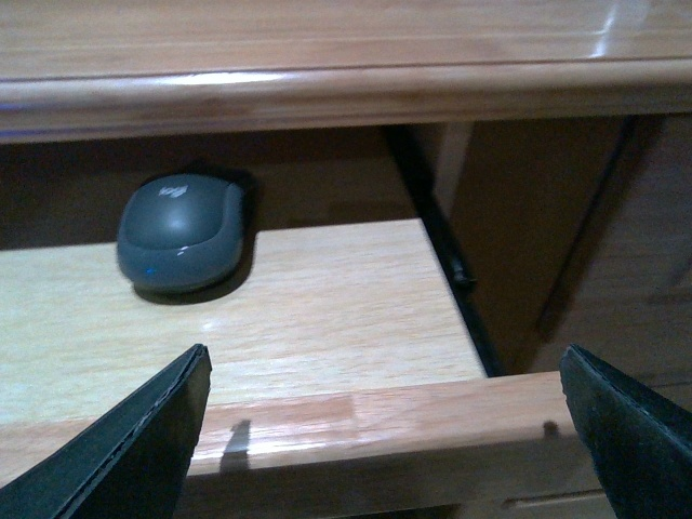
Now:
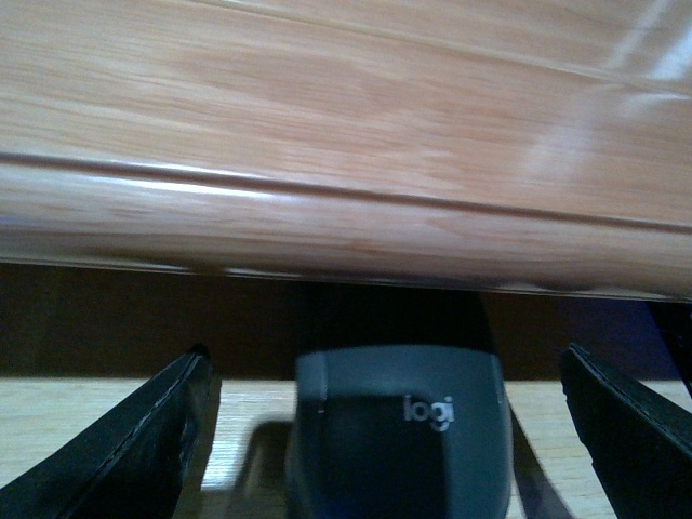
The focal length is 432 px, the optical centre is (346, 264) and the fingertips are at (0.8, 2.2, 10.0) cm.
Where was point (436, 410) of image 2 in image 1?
[177, 189]
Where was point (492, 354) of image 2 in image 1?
[233, 183]
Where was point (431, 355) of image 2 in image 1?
[186, 176]
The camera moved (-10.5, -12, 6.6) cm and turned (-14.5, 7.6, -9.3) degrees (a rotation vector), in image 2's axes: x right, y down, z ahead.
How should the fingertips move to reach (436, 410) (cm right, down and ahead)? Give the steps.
Match in image 1: (177, 189)
Lens distortion: small
Corrected for the turn = (177, 189) rotated by (14.5, -7.6, 9.3) degrees = (114, 22)
Parallax in y = 22 − 410 = -388 px
Pixels from centre = 22 − 264 = -242 px
Depth = (focal length × move down − pixels from centre × move ahead) ÷ parallax = (432 × (-12) − (-242) × 6.6) ÷ (-388) = (-5184 − (-1597.2)) ÷ (-388) = -3586.8 ÷ (-388) = 9.2 cm
Right of the camera = (x − centre x) × depth ÷ focal length = (436 − 346) × 9.2 ÷ 432 = 1.9 cm
Down from the camera = (y − centre y) × depth ÷ focal length = (410 − 264) × 9.2 ÷ 432 = 3.1 cm
Offset = (right, down, depth) − fingertips = (1.9, 3.1, 9.2) − (0.8, 2.2, 10.0) = (1.1, 0.9, -0.8) cm
Between the fingers? yes
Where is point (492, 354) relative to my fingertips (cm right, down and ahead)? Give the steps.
Match in image 1: (233, 183)
Lens distortion: small
Corrected for the turn = (233, 183) rotated by (14.5, -7.6, 9.3) degrees = (182, 29)
Parallax in y = 29 − 354 = -325 px
Pixels from centre = 29 − 264 = -235 px
Depth = (focal length × move down − pixels from centre × move ahead) ÷ parallax = (432 × (-12) − (-235) × 6.6) ÷ (-325) = (-5184 − (-1551)) ÷ (-325) = -3633 ÷ (-325) = 11.2 cm
Right of the camera = (x − centre x) × depth ÷ focal length = (492 − 346) × 11.2 ÷ 432 = 3.8 cm
Down from the camera = (y − centre y) × depth ÷ focal length = (354 − 264) × 11.2 ÷ 432 = 2.3 cm
Offset = (right, down, depth) − fingertips = (3.8, 2.3, 11.2) − (0.8, 2.2, 10.0) = (3.0, 0.1, 1.2) cm
Between the fingers? maybe
